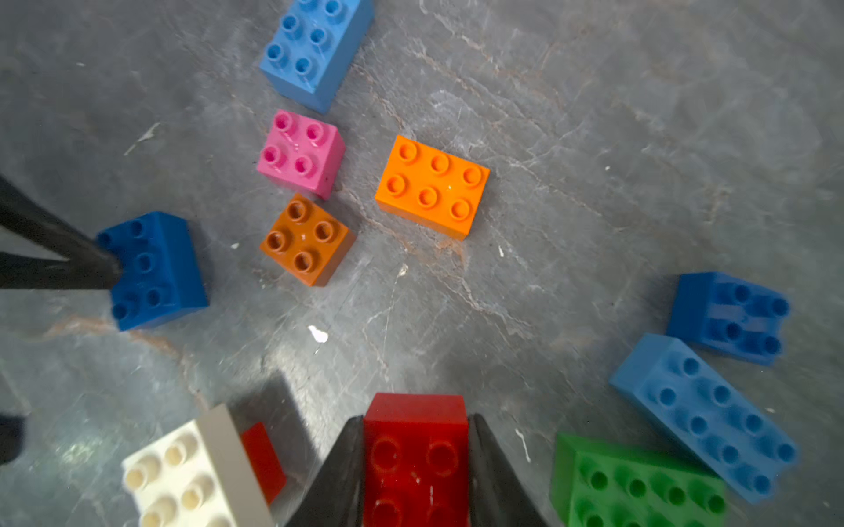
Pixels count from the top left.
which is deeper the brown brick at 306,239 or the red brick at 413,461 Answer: The brown brick
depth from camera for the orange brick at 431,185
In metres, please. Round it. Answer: Roughly 0.14 metres
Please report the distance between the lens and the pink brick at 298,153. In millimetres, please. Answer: Roughly 145 millimetres
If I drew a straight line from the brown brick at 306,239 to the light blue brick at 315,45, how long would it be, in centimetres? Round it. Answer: Roughly 9 centimetres
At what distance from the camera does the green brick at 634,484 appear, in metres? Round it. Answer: Roughly 0.13 metres
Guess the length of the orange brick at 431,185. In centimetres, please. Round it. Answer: Roughly 5 centimetres
